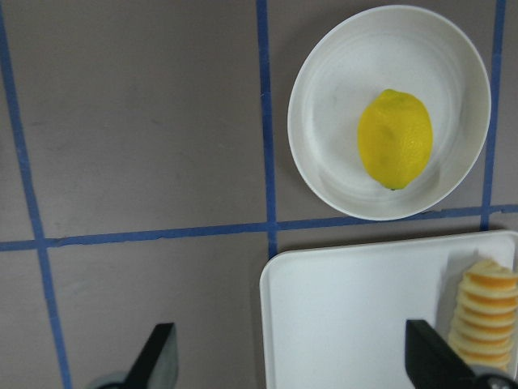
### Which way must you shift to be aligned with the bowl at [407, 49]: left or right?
Right.

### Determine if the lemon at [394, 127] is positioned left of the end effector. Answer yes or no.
No.

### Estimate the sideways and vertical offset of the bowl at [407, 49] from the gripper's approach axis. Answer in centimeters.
Right by 12.9cm; up by 17.4cm.

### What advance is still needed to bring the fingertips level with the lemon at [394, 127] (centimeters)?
17.2cm.

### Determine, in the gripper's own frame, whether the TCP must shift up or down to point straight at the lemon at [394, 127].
Up.

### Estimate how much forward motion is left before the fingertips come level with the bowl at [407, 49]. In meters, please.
0.223m.

